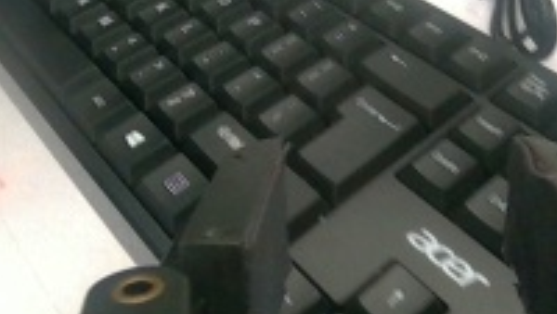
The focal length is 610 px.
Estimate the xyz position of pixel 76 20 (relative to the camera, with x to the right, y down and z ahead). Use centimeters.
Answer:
(-7.4, -5.1, 23.4)

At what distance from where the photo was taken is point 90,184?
0.204m

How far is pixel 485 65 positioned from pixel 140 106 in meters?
0.113

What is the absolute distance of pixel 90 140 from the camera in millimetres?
195

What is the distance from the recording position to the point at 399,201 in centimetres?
16.3

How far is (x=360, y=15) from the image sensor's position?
0.216 m

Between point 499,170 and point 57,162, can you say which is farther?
point 57,162

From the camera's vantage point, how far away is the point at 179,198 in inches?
6.72

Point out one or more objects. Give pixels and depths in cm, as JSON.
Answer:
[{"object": "Acer logo", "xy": [444, 254], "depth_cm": 15.0}]

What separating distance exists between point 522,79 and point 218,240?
0.138 meters

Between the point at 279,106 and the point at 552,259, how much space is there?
0.116 metres

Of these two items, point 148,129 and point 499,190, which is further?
point 148,129

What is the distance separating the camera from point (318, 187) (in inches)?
6.68

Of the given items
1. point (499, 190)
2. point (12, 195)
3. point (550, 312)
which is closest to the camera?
point (550, 312)

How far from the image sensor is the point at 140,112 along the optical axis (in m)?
0.196

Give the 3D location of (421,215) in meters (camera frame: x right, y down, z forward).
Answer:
(0.038, 0.016, 0.158)

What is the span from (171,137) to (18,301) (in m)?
0.063

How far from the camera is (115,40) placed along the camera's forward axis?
8.78 inches
